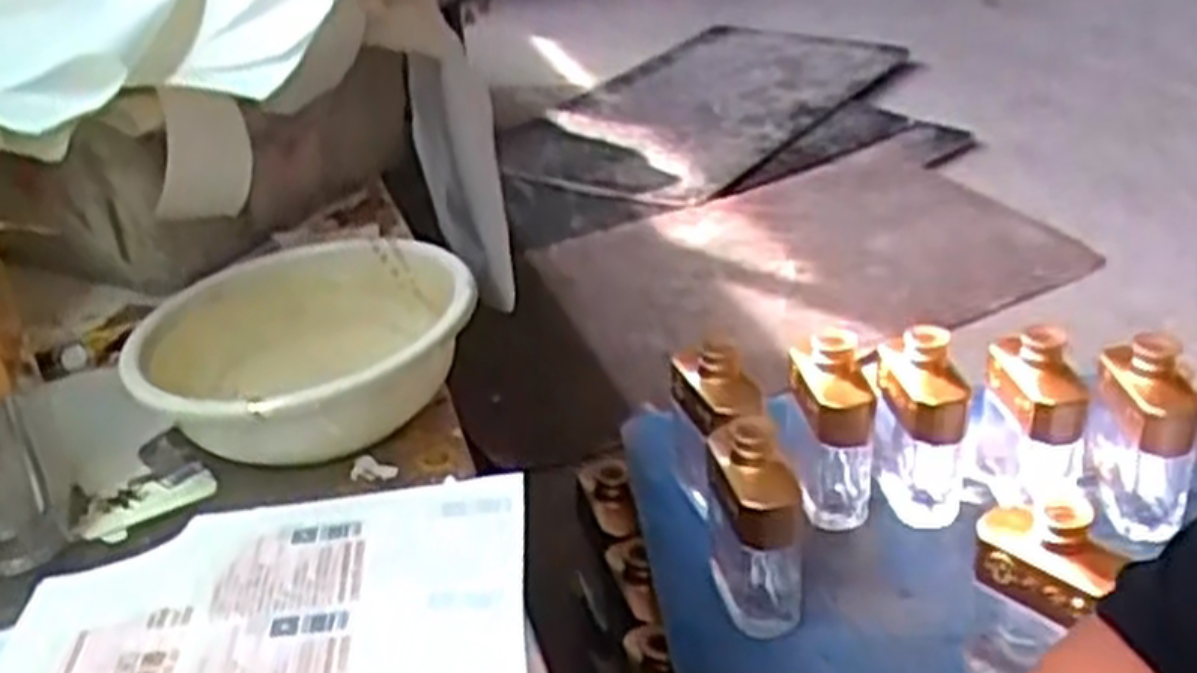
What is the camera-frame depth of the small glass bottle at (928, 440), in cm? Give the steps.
Edges: (921, 324), (921, 529)
Real span across the view ≈ 18.4 cm
Apparent span = 529 - 324 = 205 px
Focal length ≈ 1200 px
Distance = focal length * real span / apparent span = 1200 * 18.4 / 205 = 107.7 cm
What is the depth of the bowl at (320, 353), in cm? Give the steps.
Edges: (127, 391), (478, 290)
Real span across the view ≈ 21.0 cm
Apparent span = sqrt((478 - 127)^2 + (391 - 290)^2) = 365 px
Distance = focal length * real span / apparent span = 1200 * 21.0 / 365 = 69.0 cm
